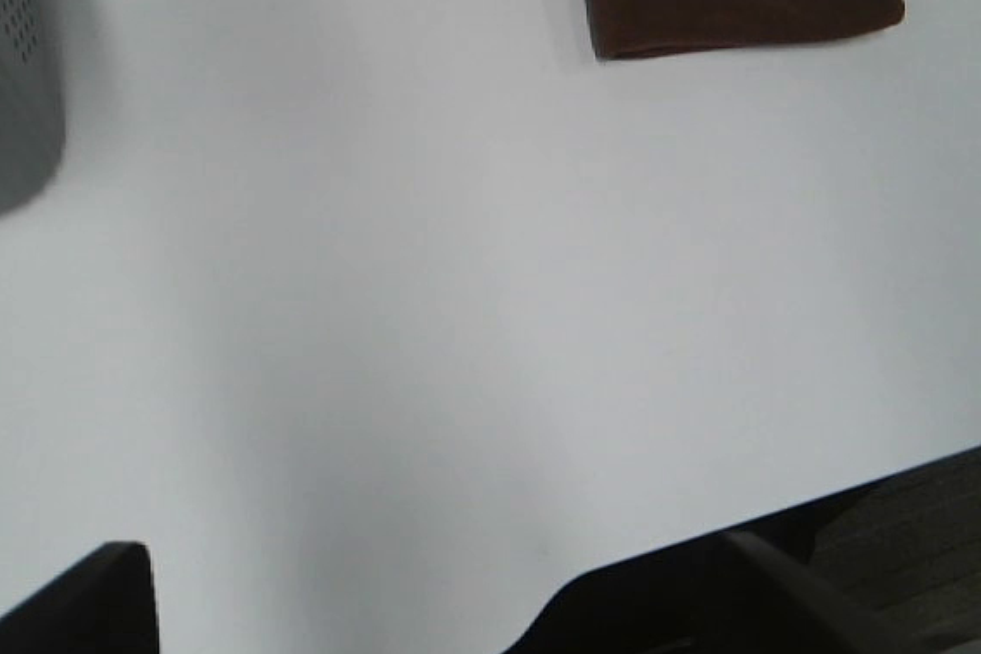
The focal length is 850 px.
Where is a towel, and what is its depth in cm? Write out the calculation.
Location: (739, 23)
Edge pixels: (590, 28), (886, 28)
Apparent size = 886 - 590 = 296 px
Actual size ~ 17.1 cm
Depth = focal length * actual size / apparent size = 850 * 17.1 / 296 = 49.1 cm
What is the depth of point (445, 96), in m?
0.455
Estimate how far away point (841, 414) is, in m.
0.446
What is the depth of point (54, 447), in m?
0.402
